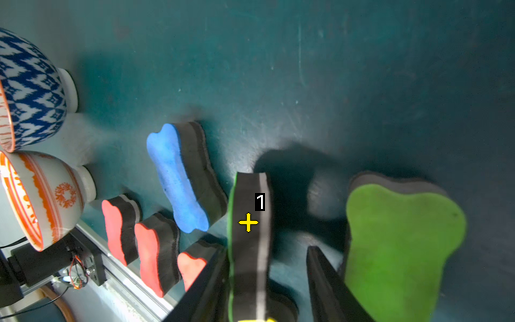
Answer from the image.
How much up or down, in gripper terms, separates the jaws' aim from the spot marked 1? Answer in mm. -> up: 23
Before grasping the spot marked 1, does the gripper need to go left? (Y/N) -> Y
